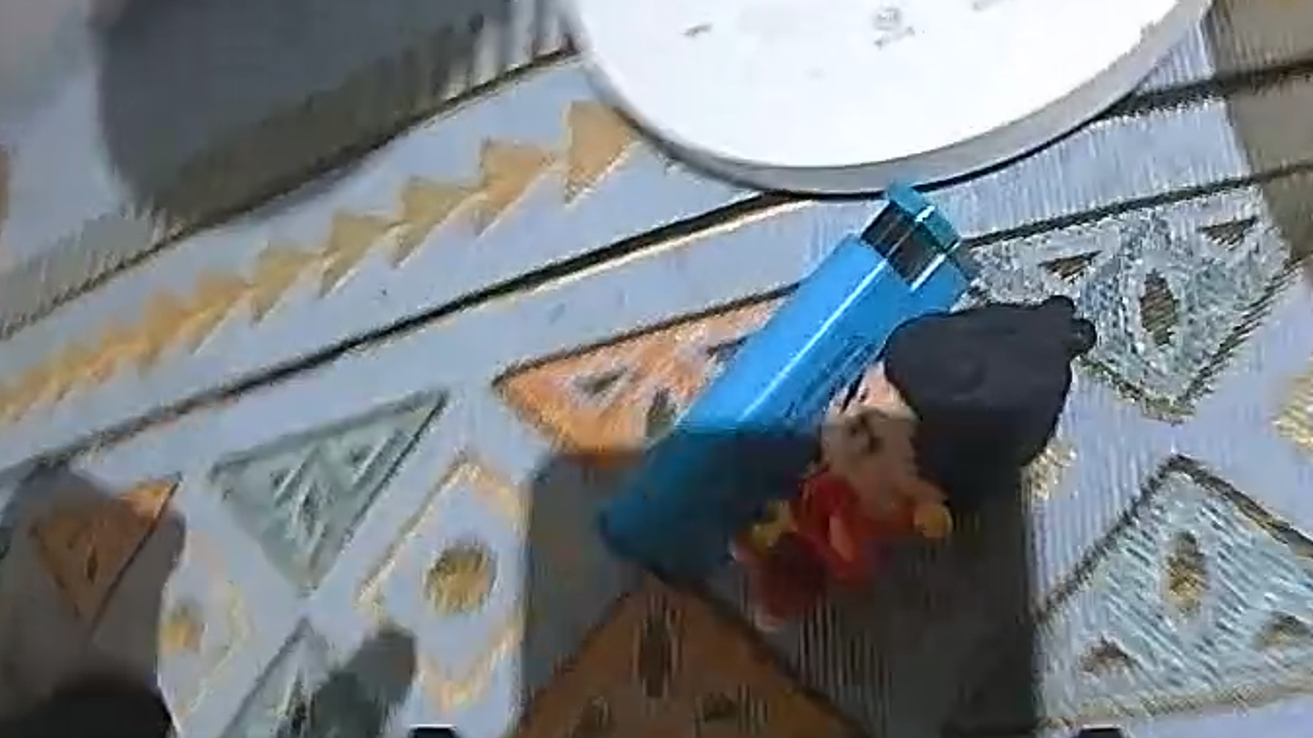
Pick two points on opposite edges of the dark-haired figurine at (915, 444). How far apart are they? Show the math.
True size ≈ 7.6 cm
Opposite edges: (755, 605), (1063, 297)
Size in the image = √((1063 - 755)² + (605 - 297)²) = 436 px
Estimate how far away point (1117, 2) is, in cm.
20.0
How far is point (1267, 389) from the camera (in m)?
0.188
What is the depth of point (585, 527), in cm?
24.3
